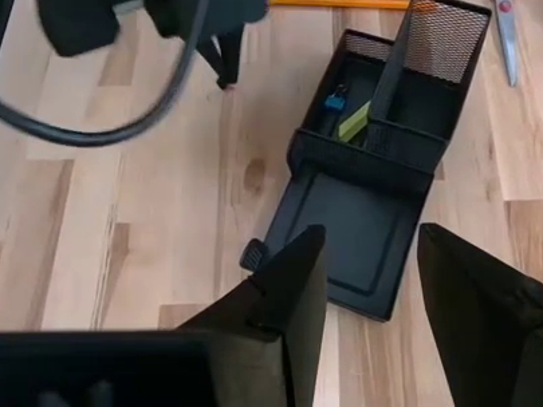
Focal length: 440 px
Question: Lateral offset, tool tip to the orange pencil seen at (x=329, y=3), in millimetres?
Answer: Left by 19 millimetres.

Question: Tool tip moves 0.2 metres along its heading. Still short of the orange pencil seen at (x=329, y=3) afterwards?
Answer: Yes.

